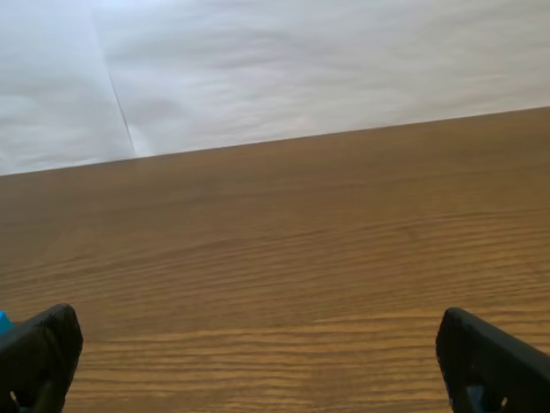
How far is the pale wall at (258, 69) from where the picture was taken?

57.0 centimeters

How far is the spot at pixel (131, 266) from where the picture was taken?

39.5 centimeters

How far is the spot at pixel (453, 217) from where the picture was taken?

40.8 centimeters

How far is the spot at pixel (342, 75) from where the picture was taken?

58.1 centimeters

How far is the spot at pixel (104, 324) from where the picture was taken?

33.0 centimeters

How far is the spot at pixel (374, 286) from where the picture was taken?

33.7 centimeters

